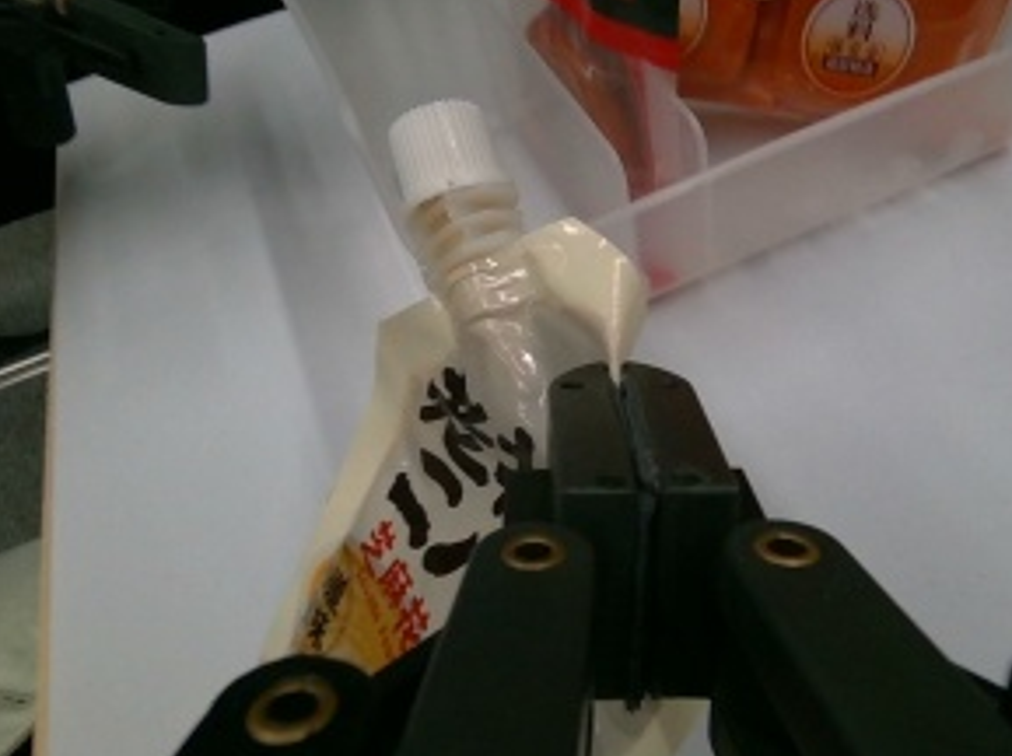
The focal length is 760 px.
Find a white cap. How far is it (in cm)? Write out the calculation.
Location: (435, 138)
Edge pixels: (393, 162), (487, 135)
Apparent span = √((487 − 393)² + (162 − 135)²) = 98 px
True span ≈ 2.1 cm
Distance = focal length × true span ÷ apparent span = 760 × 2.1 ÷ 98 = 16.3 cm
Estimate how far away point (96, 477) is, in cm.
24.6
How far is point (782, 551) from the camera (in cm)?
7.4
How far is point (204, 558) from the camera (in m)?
0.222
